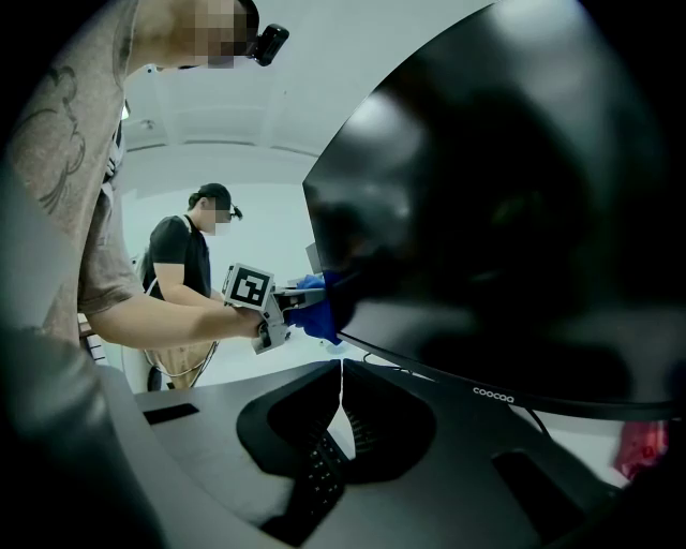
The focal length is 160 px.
1. Depth estimate for the cloth at (311, 312), please.
around 33.8 centimeters
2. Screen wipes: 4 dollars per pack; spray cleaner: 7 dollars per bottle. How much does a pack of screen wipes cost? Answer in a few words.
4 dollars per pack
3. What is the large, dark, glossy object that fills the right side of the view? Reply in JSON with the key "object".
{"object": "monitor"}
4. Quick one: depth of the spot at pixel (235, 323)?
around 25.6 centimeters
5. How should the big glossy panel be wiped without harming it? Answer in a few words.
Gently, with a soft cloth
6. What is the true 3D distance from the cloth at (311, 312) to the spot at pixel (396, 317)?
around 19.4 centimeters
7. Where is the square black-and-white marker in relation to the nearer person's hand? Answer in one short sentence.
The marker is on the device held in that person's hand.
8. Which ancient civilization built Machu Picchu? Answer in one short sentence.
The Inca built Machu Picchu.
